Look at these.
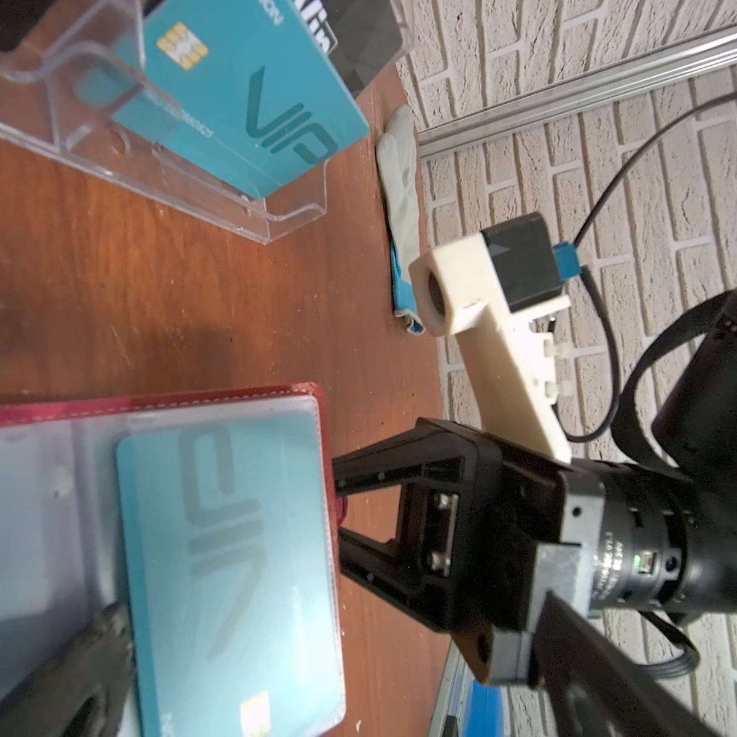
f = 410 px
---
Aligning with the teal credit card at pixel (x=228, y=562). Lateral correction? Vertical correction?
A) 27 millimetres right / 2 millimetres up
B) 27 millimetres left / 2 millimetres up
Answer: B
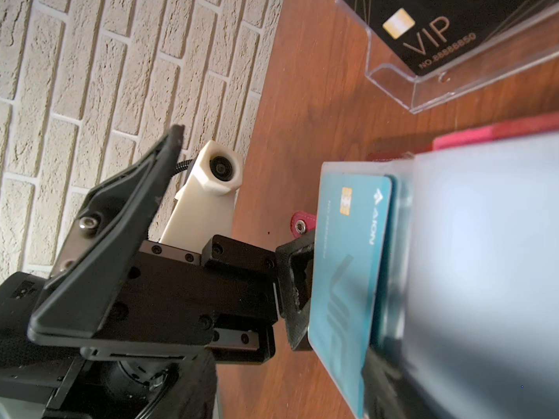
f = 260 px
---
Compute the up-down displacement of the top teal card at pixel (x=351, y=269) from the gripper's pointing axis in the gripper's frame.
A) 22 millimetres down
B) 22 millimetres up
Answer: B
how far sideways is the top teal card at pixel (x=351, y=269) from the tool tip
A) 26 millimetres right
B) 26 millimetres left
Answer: A
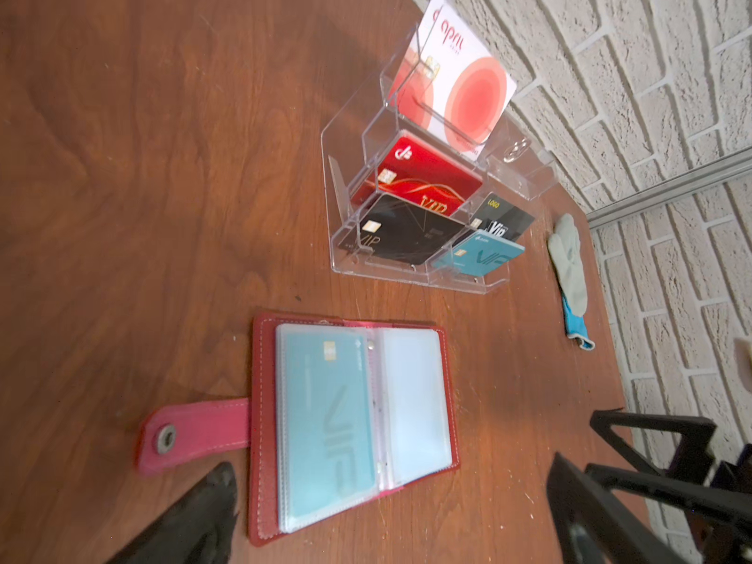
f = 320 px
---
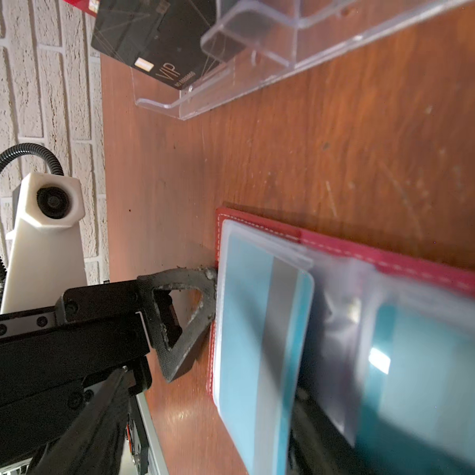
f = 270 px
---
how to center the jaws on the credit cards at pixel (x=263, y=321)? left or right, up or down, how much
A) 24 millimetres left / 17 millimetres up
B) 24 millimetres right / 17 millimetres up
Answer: B
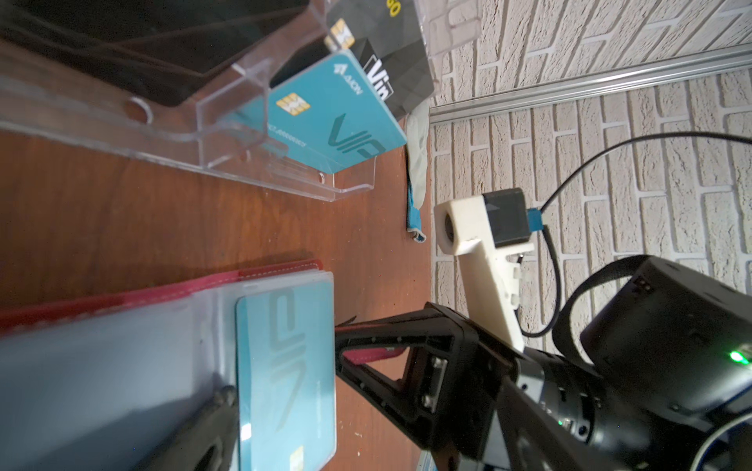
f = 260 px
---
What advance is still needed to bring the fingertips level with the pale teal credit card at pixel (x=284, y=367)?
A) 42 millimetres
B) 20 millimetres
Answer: B
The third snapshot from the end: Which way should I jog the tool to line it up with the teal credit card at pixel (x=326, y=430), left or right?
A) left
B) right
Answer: A
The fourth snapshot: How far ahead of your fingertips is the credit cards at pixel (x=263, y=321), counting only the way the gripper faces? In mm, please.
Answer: 11 millimetres
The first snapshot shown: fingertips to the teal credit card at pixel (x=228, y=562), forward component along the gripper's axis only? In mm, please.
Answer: 14 millimetres
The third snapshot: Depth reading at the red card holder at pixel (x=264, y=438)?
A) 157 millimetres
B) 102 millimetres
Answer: A
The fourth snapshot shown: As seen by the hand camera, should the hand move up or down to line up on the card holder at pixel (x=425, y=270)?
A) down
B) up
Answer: B
